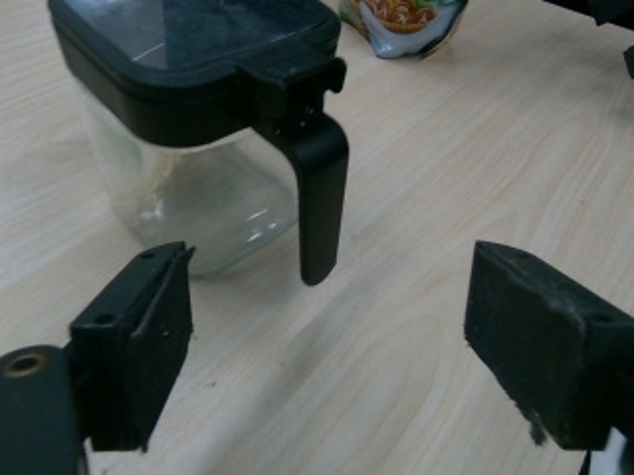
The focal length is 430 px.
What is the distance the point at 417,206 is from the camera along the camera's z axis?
8.40 inches

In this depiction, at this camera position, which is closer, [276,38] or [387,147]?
[276,38]

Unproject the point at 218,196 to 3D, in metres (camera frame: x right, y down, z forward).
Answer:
(-0.047, -0.019, 0.202)

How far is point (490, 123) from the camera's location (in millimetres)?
271

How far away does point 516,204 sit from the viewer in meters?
0.224

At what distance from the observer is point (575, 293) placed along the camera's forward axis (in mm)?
75

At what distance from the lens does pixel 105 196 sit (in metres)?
0.192

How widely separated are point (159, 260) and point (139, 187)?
126 mm

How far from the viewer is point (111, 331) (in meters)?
0.063

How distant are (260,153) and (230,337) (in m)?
0.107

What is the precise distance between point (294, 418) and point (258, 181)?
115mm

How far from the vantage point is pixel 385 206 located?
0.691 ft

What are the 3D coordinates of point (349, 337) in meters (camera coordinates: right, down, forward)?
(0.012, 0.038, 0.162)

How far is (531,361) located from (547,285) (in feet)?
0.045

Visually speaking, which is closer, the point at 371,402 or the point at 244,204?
the point at 371,402

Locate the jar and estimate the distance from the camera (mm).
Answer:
(195, 119), 112 mm

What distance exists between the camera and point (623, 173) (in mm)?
254

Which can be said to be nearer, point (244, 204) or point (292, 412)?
point (292, 412)
